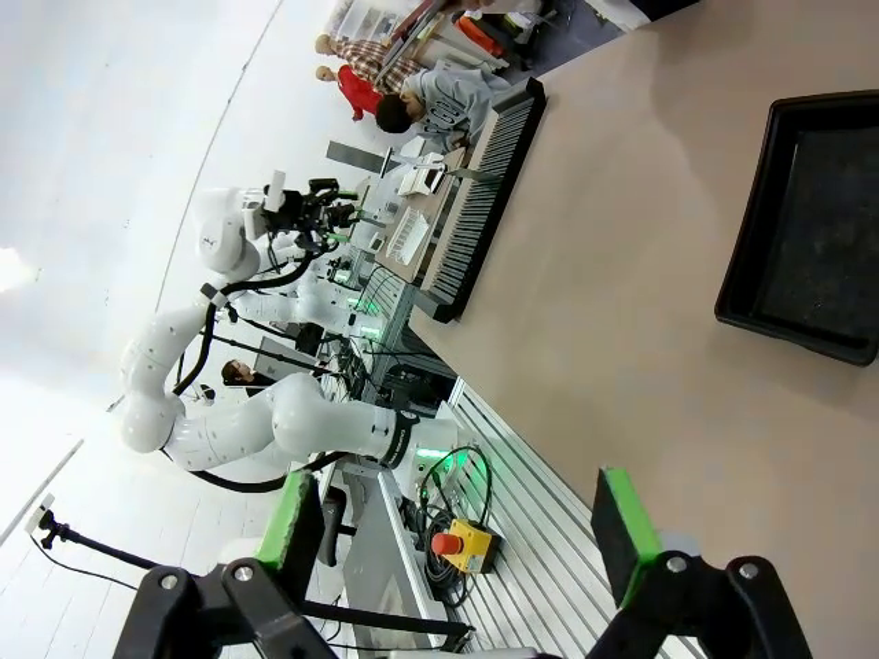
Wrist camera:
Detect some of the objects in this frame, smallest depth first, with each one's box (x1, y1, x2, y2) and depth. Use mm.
black plastic tray: [716, 91, 879, 365], 276 mm
black keyboard piano: [416, 78, 547, 323], 915 mm

